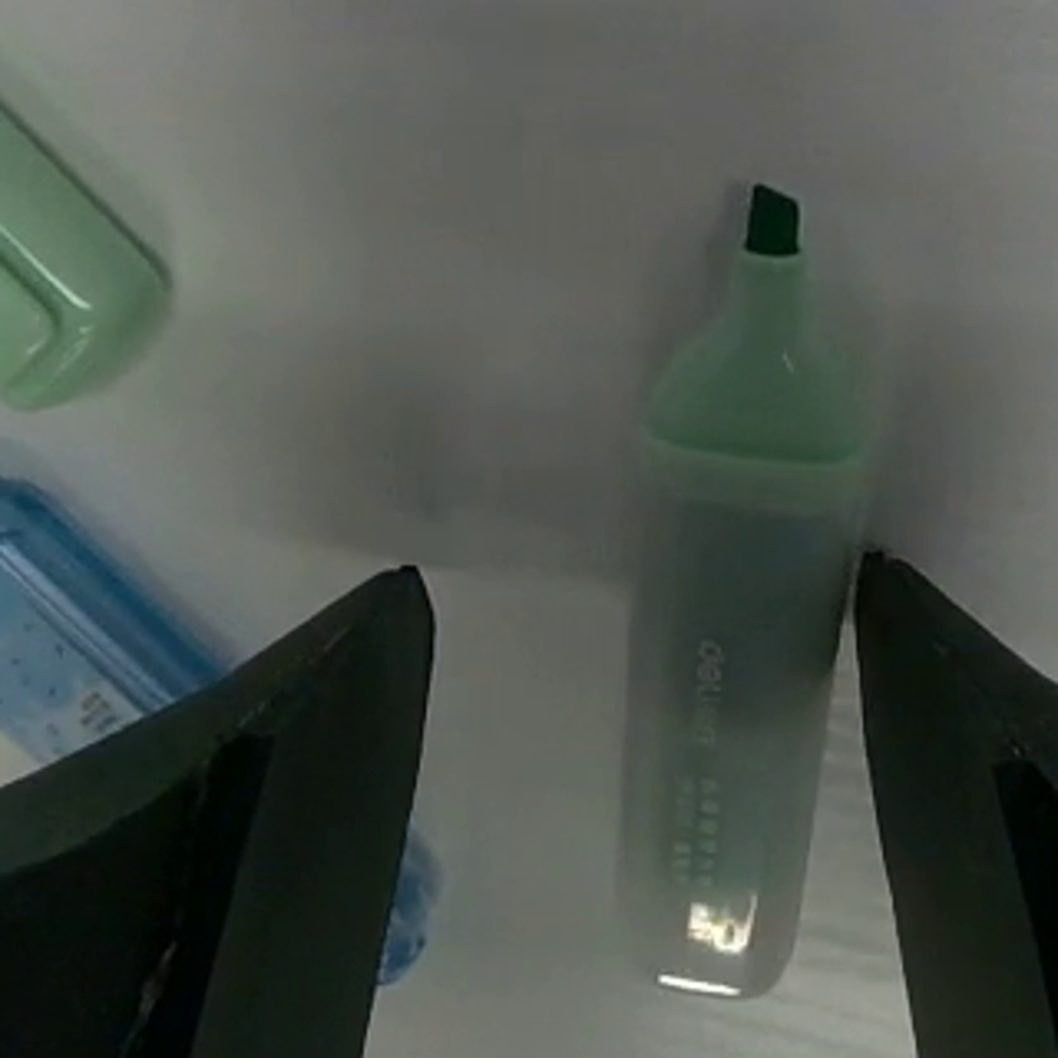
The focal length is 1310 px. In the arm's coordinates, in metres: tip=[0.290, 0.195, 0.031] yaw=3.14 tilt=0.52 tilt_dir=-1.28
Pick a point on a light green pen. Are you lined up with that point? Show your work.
Light green pen: at (758, 421)
Where the gripper would land: (641, 591)
Error right in the image ≈ 0.014 m
Error up in the image ≈ 0.022 m
Image right, in the arm's axes = (cos(yaw), sin(yaw)) = (cos(3.14), sin(3.14)) = (-1.000, 0.002)
Image up, in the arm's axes = (-sin(yaw), cos(yaw)) = (-0.002, -1.000)
Move = error right · image right + error up · image up = 0.014 · (-1.000, 0.002) + 0.022 · (-0.002, -1.000) = (-0.014, -0.022) m
Goal = tip + move = (0.290, 0.195) + (-0.014, -0.022) = (0.276, 0.173) m
Length of the move = √((-0.014)² + (-0.022)²) = 0.026 m
Lined up (within 0.02 m)? 0.026 ≥ 0.02, so no
